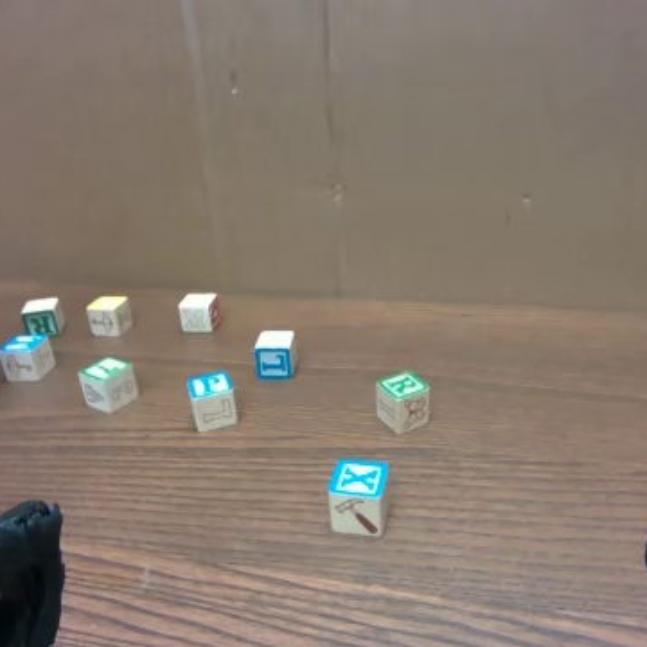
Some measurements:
To get my fingers lined up with the blue X-faced cube at <277, 340>, which way and how far do I move sideways? (in millimeters) Answer: Left by 81 millimeters.
Along the approach vector, what's the offset from the TCP to the blue X-faced cube at <277, 340>? (in millimeters) Answer: 369 millimeters.
